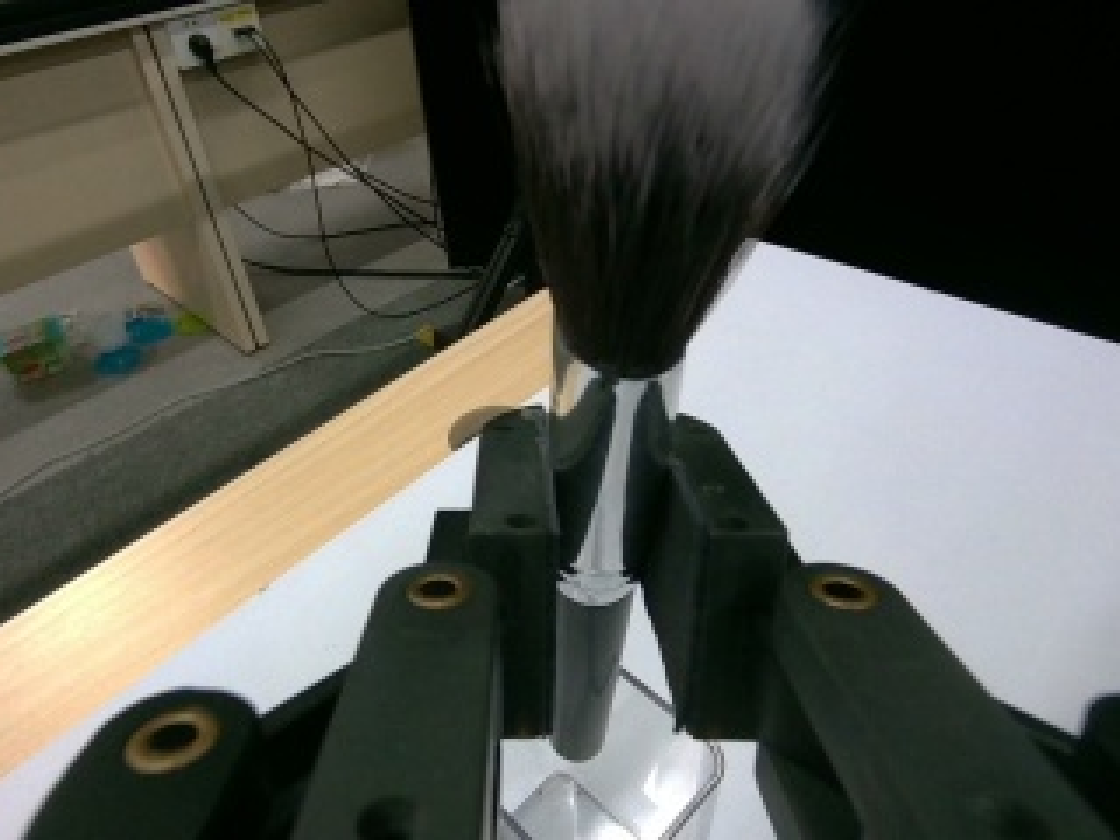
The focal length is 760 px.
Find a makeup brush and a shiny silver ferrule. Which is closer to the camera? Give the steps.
Makeup brush: at (659, 89), depth: about 6.1 cm
Shiny silver ferrule: at (610, 411), depth: about 8.3 cm
Compare the depths: 6.1 < 8.3
Closer: makeup brush
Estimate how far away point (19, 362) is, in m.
1.624
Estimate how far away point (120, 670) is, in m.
0.327
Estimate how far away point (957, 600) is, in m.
0.299
